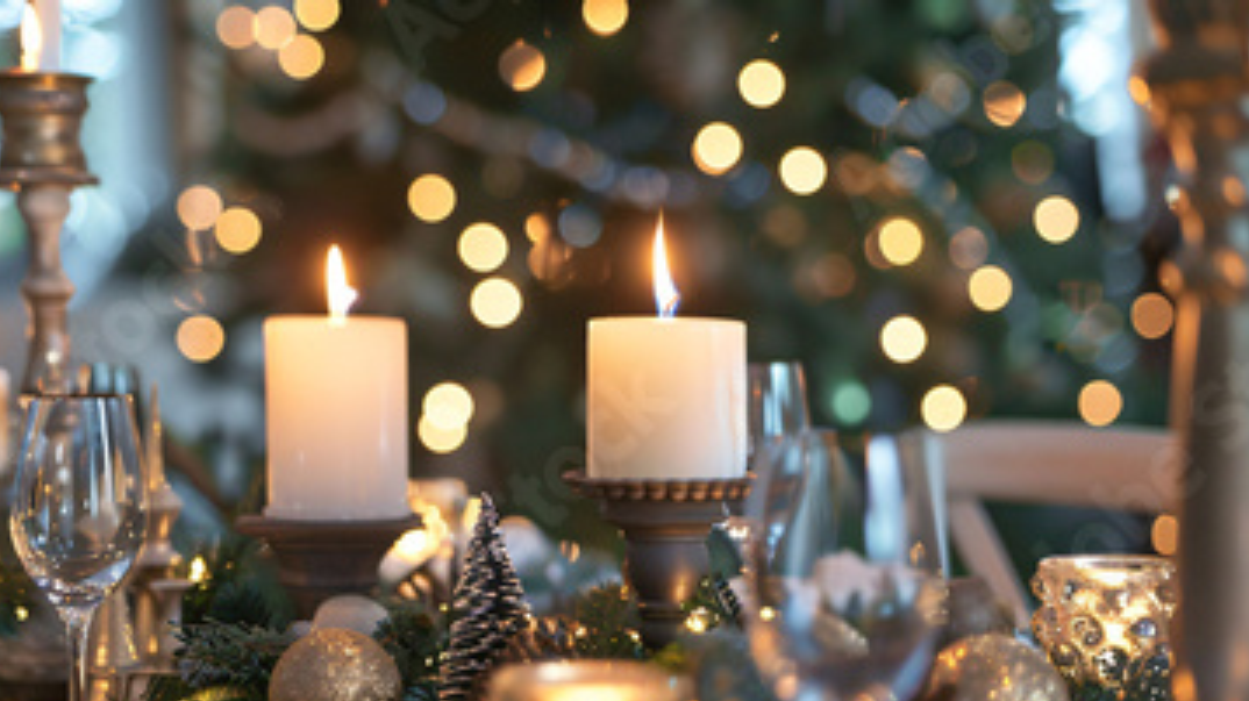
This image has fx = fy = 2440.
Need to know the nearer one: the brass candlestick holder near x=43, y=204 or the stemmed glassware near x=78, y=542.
the stemmed glassware
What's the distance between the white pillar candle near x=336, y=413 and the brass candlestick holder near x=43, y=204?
327 mm
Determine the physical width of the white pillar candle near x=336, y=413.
67 mm
